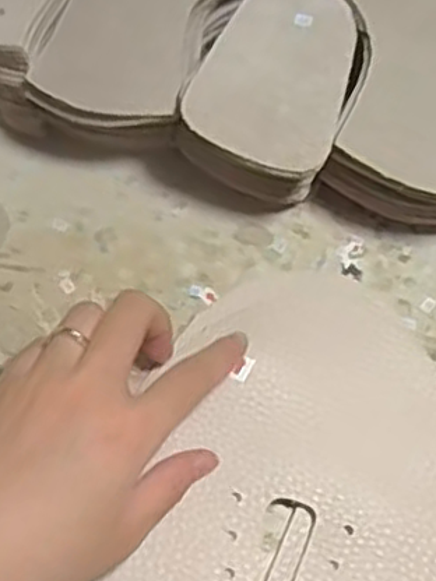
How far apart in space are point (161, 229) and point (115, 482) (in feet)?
0.496

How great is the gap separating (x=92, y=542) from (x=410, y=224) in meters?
0.218

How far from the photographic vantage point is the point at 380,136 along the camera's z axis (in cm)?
36.7

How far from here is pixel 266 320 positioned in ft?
1.236

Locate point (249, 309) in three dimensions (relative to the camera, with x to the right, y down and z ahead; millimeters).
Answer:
(13, 9, 379)

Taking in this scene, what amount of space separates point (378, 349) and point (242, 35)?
149 mm

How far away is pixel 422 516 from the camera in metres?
0.341

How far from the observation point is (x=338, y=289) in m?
0.390

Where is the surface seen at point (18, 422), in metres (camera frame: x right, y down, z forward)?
(-0.068, 0.045, 0.278)

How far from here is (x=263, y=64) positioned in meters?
0.375

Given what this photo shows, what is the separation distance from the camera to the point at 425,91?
0.379m

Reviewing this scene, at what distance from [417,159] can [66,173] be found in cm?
15.9

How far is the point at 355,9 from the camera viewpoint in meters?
0.398

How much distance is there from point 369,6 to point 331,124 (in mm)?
68

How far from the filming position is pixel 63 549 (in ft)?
0.879

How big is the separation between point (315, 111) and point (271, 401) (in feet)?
0.405

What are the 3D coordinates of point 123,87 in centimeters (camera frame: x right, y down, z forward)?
(-4.1, -8.7, 37.0)

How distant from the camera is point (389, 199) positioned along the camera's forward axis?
1.247 ft
